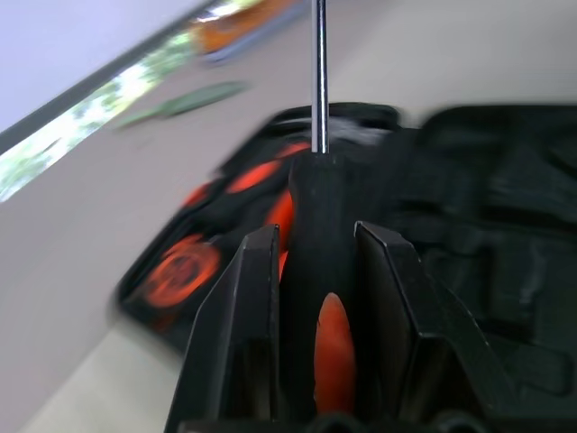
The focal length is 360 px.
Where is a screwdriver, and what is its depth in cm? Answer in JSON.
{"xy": [319, 266], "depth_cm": 8.5}
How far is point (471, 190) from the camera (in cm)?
21.9
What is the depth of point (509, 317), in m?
0.16
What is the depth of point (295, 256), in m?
0.09
